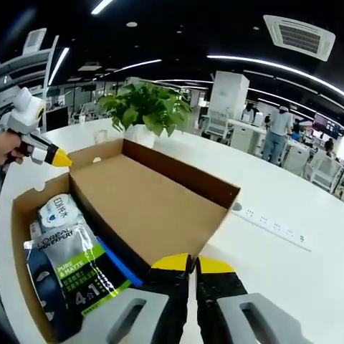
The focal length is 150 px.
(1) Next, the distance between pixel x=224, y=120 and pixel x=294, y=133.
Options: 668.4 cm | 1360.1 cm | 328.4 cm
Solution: 328.4 cm
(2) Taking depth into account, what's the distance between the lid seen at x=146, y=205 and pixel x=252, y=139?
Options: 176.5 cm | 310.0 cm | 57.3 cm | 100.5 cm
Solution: 310.0 cm
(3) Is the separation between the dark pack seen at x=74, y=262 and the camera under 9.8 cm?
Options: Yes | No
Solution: No
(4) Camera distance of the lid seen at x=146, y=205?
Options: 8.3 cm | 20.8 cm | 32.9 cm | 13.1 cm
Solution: 20.8 cm
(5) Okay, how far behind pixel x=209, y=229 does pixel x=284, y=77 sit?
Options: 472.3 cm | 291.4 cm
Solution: 291.4 cm
